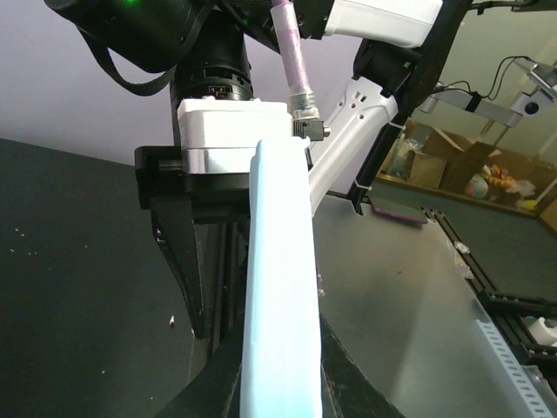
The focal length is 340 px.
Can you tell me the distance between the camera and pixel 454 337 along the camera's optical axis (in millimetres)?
582

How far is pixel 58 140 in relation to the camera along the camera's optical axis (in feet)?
2.293

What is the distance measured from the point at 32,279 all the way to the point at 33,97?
1.325 ft

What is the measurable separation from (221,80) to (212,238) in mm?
408

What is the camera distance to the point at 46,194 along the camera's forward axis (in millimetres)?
547

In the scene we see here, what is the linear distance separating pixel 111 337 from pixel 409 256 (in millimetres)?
582

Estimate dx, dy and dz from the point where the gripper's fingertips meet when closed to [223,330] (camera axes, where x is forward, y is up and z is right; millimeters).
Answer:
(364, -127, -77)

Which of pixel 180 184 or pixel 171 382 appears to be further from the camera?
pixel 171 382

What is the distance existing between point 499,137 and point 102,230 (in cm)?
339.8

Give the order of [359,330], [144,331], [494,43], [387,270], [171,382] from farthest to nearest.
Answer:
[494,43], [387,270], [359,330], [144,331], [171,382]

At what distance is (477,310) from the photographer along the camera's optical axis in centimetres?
65.9

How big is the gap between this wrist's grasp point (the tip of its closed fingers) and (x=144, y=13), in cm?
16.3

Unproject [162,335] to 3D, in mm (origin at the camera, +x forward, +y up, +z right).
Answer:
(424, -155, -146)

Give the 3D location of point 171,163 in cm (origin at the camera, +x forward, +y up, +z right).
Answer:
(17.9, 2.5, -5.7)

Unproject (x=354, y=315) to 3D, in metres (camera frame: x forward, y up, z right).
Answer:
(0.551, -0.168, 0.121)

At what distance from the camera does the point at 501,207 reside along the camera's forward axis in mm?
3374

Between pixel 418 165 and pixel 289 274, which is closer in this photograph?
pixel 289 274

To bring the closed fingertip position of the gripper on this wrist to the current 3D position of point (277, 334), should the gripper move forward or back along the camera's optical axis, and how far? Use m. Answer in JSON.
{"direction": "back", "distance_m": 0.020}

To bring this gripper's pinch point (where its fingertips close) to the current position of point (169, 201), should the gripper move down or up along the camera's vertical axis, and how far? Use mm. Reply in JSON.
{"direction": "up", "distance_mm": 38}

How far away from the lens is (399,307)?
59.6 centimetres

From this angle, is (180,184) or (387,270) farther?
(387,270)

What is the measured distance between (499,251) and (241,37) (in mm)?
3096

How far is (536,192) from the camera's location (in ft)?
11.098

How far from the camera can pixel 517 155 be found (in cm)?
314.0

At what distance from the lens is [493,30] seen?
2.343m

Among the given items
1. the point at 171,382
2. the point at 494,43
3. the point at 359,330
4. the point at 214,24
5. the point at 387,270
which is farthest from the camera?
the point at 494,43

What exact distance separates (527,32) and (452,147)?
0.977m
